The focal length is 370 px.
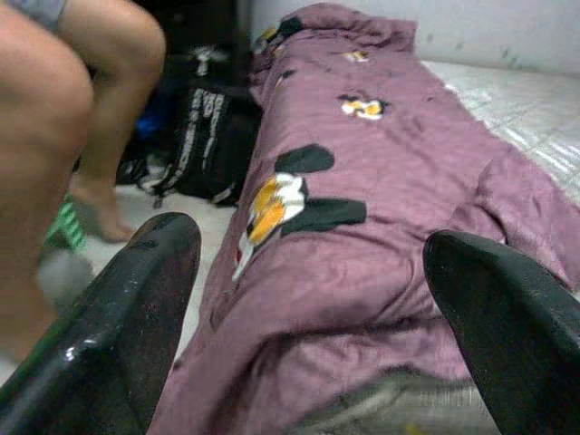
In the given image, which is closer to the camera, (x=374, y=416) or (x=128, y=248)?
(x=128, y=248)

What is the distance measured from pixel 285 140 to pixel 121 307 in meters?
0.612

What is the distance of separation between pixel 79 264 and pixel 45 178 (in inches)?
19.92

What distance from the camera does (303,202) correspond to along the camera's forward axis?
471 millimetres

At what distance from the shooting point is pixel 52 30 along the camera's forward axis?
64.0 centimetres

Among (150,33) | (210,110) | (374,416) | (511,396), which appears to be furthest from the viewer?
(210,110)

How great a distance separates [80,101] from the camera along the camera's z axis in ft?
1.522

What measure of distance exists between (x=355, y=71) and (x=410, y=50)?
0.435m

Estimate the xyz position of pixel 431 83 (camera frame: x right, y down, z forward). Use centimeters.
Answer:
(38.3, -36.2, 100.2)

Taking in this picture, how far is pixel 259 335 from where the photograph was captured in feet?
1.064

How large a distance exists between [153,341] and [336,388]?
0.253 metres

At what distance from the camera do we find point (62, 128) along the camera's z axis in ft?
1.504

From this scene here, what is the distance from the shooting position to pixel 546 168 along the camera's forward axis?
696mm

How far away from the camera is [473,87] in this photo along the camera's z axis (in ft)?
3.836

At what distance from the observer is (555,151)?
30.11 inches

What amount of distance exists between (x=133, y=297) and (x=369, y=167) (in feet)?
1.693

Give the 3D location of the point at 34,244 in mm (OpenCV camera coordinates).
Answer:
(-391, 43, 556)

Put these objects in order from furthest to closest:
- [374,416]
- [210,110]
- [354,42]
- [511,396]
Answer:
1. [354,42]
2. [210,110]
3. [374,416]
4. [511,396]

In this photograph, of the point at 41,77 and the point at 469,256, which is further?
the point at 41,77

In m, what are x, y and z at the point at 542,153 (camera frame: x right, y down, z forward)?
(0.516, -0.129, 0.752)

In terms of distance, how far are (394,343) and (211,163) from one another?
0.946m

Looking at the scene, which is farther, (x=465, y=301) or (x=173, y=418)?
(x=173, y=418)

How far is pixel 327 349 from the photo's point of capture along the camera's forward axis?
304mm
